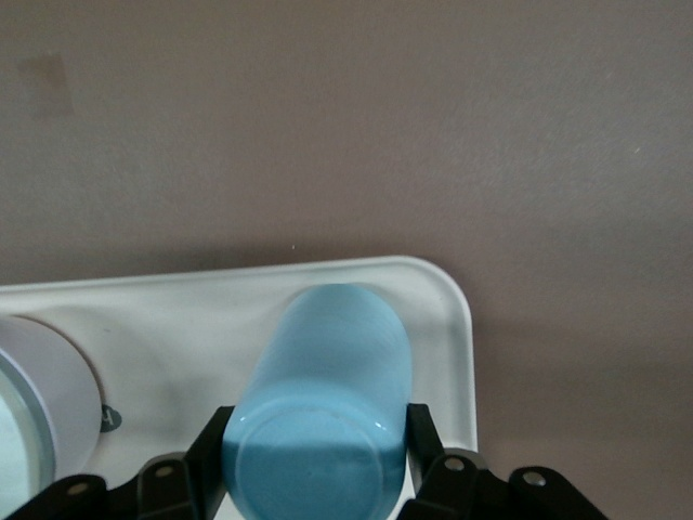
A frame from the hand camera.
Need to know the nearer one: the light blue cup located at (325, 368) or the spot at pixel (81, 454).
light blue cup located at (325, 368)
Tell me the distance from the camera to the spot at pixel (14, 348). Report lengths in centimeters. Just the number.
18.5
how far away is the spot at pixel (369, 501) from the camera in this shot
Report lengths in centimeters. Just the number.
12.2
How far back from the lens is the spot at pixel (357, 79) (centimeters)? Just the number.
19.6
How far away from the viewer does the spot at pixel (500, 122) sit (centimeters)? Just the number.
19.3
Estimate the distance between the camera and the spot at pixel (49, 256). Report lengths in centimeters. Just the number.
22.0
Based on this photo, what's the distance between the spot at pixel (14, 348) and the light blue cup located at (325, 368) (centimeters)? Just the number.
15.1
